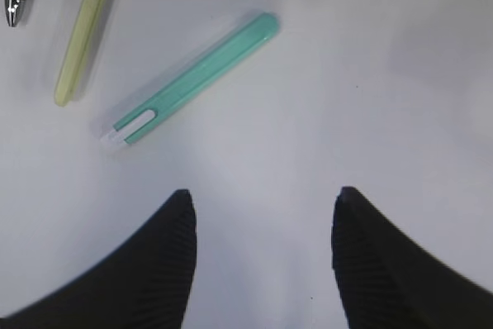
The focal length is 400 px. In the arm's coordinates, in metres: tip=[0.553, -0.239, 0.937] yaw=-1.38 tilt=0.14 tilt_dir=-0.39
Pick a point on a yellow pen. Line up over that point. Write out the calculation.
Yellow pen: pixel (86, 18)
Where the gripper would land: (239, 86)
Offset right in the picture ≈ -0.085 m
Offset up in the picture ≈ 0.043 m
Picture right, in the arm's axes = (cos(yaw), sin(yaw)) = (cos(-1.38), sin(-1.38)) = (0.190, -0.982)
Picture up, in the arm's axes = (-sin(yaw), cos(yaw)) = (0.982, 0.190)
Move = offset right × picture right + offset up × picture up = -0.085 × (0.190, -0.982) + 0.043 × (0.982, 0.190) = (0.026, 0.092) m
Goal = tip + move = (0.553, -0.239) + (0.026, 0.092) = (0.579, -0.147) m
Length of the move = √(0.026² + 0.092²) = 0.096 m
Lined up before moving (within 0.02 m)? 0.096 ≥ 0.02, so no
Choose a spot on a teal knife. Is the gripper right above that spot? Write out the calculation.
Teal knife: pixel (194, 79)
Where the gripper would land: (239, 86)
Offset right in the picture ≈ -0.027 m
Offset up in the picture ≈ 0.007 m
Picture right, in the arm's axes = (cos(yaw), sin(yaw)) = (cos(-1.38), sin(-1.38)) = (0.190, -0.982)
Picture up, in the arm's axes = (-sin(yaw), cos(yaw)) = (0.982, 0.190)
Move = offset right × picture right + offset up × picture up = -0.027 × (0.190, -0.982) + 0.007 × (0.982, 0.190) = (0.002, 0.028) m
Goal = tip + move = (0.553, -0.239) + (0.002, 0.028) = (0.555, -0.211) m
Length of the move = √(0.002² + 0.028²) = 0.028 m
Lined up (within 0.02 m)? 0.028 ≥ 0.02, so no
